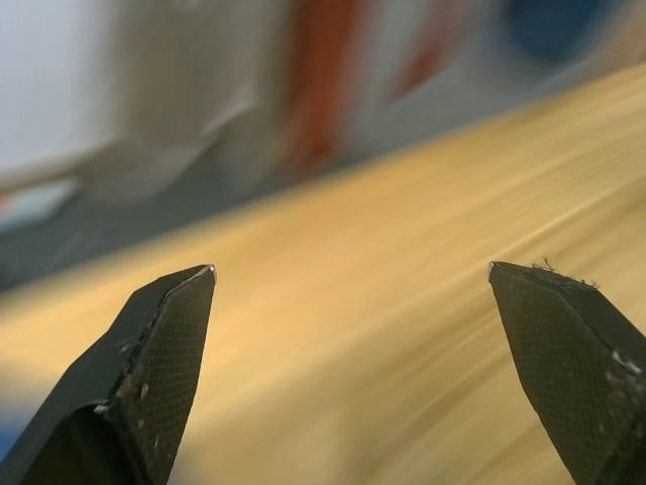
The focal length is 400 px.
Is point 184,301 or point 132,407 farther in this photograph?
point 184,301

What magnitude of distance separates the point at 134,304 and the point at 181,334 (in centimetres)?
1.0

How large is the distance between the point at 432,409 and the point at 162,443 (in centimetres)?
16.7

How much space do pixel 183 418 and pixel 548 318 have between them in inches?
2.91

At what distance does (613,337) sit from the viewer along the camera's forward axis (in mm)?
62

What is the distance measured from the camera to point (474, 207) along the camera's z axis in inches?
11.72

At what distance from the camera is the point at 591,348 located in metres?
0.064

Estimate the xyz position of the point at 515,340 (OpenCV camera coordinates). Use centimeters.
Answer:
(4.7, 2.5, 9.2)

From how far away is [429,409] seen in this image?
0.200 metres

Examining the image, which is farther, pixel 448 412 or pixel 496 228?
pixel 496 228

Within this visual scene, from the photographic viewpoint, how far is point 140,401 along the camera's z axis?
0.061 meters

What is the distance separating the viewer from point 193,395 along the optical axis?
0.274 feet

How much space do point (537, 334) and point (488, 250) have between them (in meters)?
0.207

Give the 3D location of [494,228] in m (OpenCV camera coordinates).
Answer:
(0.130, -0.005, 0.286)

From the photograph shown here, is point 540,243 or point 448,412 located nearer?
point 448,412

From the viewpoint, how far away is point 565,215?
0.301 metres

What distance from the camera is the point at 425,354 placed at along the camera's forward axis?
22.1 centimetres

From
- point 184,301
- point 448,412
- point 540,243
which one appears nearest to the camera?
point 184,301

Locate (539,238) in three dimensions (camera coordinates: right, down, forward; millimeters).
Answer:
(163, 3, 284)

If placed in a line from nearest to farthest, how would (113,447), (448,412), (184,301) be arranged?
(113,447)
(184,301)
(448,412)

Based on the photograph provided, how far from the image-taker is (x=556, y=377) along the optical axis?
0.074 metres

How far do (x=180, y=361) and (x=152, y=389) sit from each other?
12 millimetres

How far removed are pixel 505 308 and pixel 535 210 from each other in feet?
0.788
